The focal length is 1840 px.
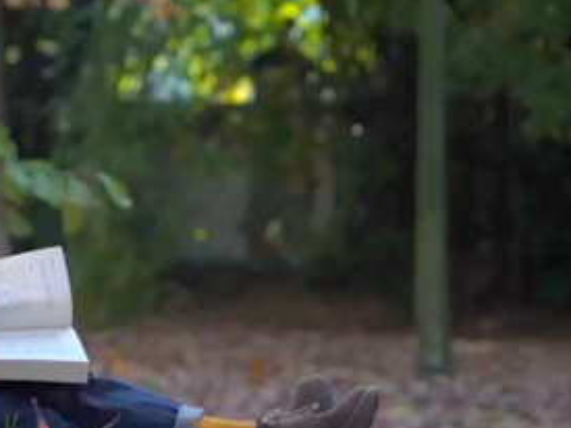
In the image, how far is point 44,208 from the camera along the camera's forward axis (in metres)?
13.5

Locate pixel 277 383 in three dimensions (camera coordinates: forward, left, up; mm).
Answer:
(10729, 48, -990)

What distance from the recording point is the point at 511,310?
14637 millimetres

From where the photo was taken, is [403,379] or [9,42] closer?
[403,379]

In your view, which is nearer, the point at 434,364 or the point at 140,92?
the point at 434,364

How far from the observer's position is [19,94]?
1400cm

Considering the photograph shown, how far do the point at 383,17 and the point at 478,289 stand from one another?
2.48m

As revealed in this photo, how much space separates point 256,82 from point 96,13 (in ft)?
4.50

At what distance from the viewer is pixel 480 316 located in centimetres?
1456

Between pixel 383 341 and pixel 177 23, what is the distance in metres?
2.67

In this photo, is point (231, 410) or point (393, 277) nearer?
point (231, 410)

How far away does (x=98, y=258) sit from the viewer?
1304cm

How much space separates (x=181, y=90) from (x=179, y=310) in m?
1.74

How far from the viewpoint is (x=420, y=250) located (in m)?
11.5

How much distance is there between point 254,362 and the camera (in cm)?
1158

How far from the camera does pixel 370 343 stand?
12.8 metres

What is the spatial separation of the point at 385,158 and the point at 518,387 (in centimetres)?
374

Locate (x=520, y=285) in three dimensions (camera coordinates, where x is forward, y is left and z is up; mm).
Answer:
(14694, -1860, -571)

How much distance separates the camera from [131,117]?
13.2 meters

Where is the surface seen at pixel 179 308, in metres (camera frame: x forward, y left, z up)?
(14.17, 0.82, -0.73)

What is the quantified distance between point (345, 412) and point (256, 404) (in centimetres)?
539
